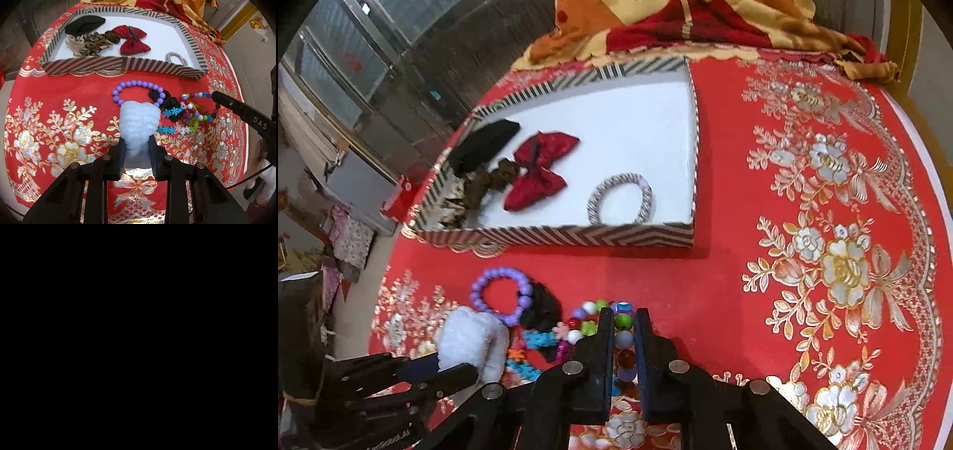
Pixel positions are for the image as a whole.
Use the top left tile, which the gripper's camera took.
Q1. If you measured from the camera, how much farther would the surface at (167, 66) be than the surface at (116, 60)?
A1. 2.2cm

Q2. Does the red tablecloth at (69, 96) lie farther from the camera than the surface at (205, 152)?
A: Yes
B: No
A2. B

Q3. Which is nearer to the camera, would you say: the surface at (197, 128) or the white fluffy scrunchie at (139, 120)?
A: the surface at (197, 128)
B: the white fluffy scrunchie at (139, 120)
A3. B

Q4. Which is at less depth: the surface at (48, 149) or the red bow at (133, 41)?
A: the red bow at (133, 41)
B: the surface at (48, 149)
A4. B

Q5. Looking at this photo, what's the depth of the striped tray at (127, 64)?
A: 26.0cm
B: 9.5cm
C: 15.8cm
D: 5.8cm
A5. C

Q6. Is the surface at (176, 163) nearer to the camera than the surface at (180, 45), or the other way round?
A: the surface at (180, 45)
B: the surface at (176, 163)
A6. B

